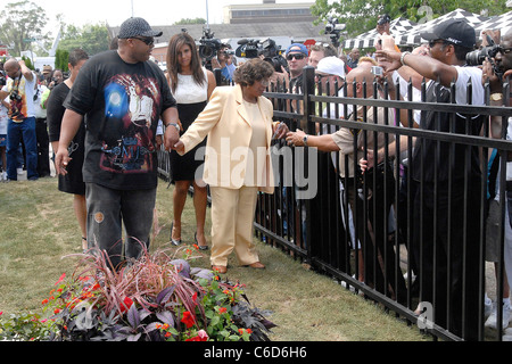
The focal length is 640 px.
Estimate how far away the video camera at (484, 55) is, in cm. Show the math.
Edge pixels: (485, 34), (500, 76)
Real span ≈ 27.0 cm
Apparent span = √((500 - 485)² + (76 - 34)²) = 45 px
Distance from the camera = focal length · real span / apparent span = 640 · 27.0 / 45 = 384.0 cm
